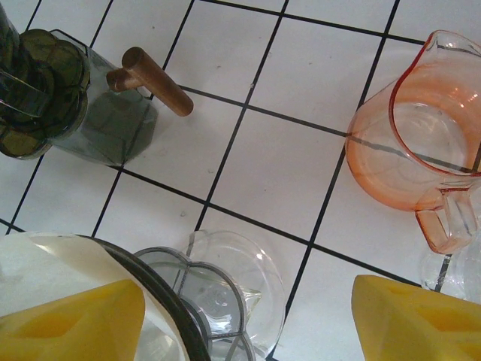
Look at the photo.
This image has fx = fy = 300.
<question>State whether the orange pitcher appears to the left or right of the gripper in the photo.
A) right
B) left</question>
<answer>A) right</answer>
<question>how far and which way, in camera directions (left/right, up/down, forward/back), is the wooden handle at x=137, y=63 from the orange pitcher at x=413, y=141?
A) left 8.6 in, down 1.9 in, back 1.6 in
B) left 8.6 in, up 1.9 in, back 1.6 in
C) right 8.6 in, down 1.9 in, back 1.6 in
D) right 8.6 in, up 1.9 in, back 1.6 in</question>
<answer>B) left 8.6 in, up 1.9 in, back 1.6 in</answer>
